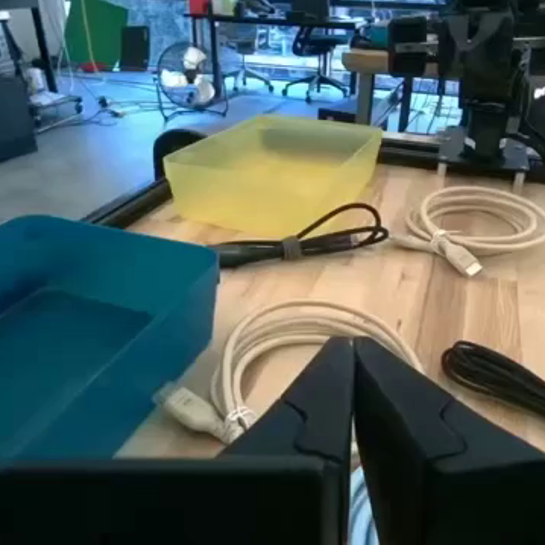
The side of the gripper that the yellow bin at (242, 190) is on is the left.
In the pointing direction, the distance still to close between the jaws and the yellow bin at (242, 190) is 411 millimeters.
